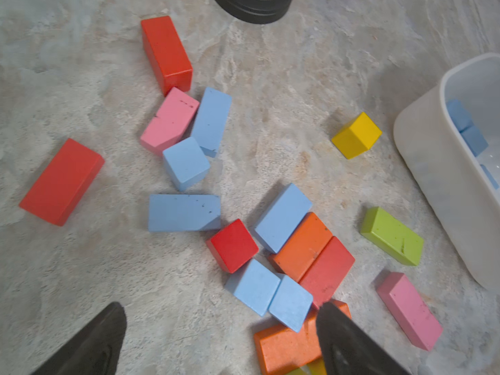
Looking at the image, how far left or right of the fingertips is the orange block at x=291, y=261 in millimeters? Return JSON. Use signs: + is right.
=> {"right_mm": 60}
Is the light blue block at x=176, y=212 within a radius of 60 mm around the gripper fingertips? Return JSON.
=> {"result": false}
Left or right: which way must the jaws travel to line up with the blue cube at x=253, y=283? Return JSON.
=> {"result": "right"}
